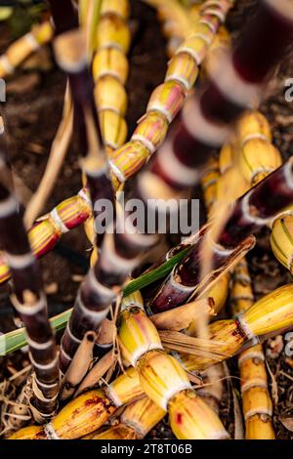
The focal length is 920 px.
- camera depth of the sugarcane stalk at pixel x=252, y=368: 1.37 m
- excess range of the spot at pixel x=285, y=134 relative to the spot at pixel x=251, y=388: 0.33 m
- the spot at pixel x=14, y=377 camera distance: 1.43 m
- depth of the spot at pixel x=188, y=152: 0.87 m
